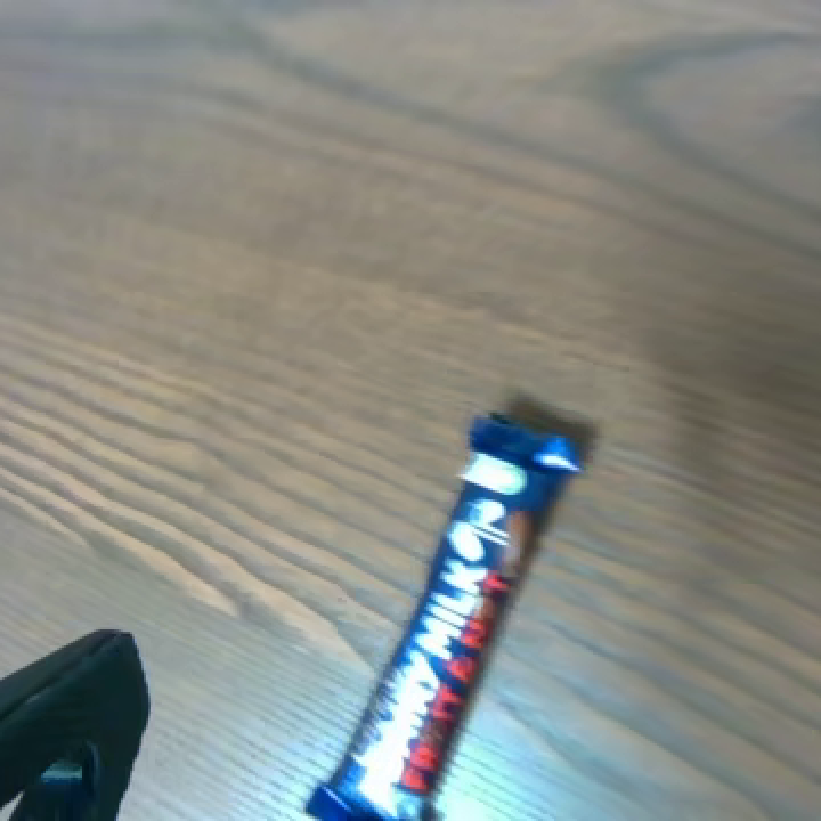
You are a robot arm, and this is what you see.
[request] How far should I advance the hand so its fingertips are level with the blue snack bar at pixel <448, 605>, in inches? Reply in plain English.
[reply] About 4.7 in along the axis.
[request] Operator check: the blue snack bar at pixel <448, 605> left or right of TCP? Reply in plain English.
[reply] Left, no doubt.
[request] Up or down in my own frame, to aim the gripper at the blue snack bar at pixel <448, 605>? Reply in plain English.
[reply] You'd move down.
